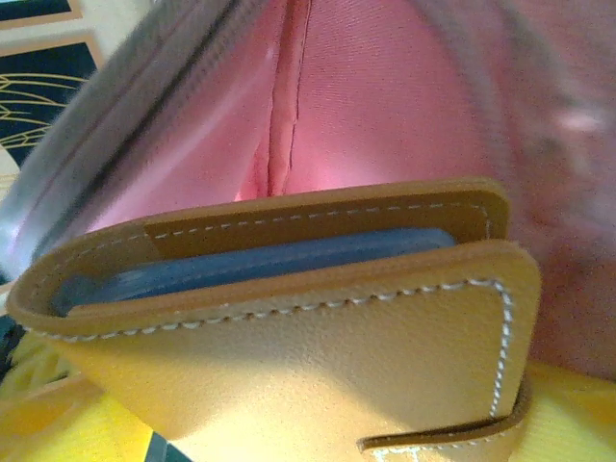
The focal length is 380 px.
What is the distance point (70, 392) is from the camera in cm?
7.3

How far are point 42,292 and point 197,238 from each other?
0.087 feet

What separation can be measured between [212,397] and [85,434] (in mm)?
22

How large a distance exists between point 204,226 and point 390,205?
0.100 ft

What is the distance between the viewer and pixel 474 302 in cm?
5.1

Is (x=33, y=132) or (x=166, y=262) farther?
(x=33, y=132)

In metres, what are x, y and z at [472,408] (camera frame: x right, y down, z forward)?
(0.030, 0.031, 0.068)

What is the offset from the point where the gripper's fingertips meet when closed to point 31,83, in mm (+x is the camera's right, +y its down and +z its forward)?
(-418, -263, 474)

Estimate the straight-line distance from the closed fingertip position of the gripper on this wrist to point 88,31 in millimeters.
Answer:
707

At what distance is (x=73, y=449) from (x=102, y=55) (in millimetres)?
698

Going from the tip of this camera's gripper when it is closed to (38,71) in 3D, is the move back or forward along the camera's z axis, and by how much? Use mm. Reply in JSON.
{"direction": "forward", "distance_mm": 477}

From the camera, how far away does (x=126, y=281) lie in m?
0.064

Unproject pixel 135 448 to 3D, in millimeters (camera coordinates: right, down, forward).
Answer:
(-37, 46, 81)

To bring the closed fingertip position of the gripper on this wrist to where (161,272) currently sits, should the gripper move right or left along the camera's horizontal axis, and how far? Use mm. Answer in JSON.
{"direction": "left", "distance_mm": 26}

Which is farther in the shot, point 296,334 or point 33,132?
point 33,132

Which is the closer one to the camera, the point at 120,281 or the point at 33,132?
the point at 120,281

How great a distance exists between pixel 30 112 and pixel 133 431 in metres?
0.662

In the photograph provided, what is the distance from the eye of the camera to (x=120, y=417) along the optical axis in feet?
0.247

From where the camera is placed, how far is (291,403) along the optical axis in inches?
2.69

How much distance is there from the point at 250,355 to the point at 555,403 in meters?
0.054

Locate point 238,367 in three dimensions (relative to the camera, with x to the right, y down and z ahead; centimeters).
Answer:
(-1.1, 2.1, 6.2)

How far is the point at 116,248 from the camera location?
0.065 m

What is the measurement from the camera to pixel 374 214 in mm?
62

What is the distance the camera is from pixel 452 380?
2.46 inches

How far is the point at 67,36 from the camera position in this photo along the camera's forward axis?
1.911ft
